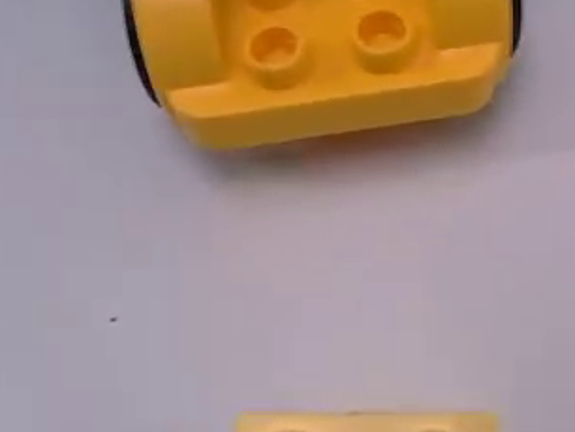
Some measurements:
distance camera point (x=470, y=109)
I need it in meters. Roughly 0.118 m
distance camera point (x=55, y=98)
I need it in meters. Roughly 0.148 m
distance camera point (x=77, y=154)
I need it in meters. Roughly 0.141 m
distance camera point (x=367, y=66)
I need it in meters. Roughly 0.114 m
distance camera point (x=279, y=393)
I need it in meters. Roughly 0.113 m
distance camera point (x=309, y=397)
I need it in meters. Roughly 0.111 m
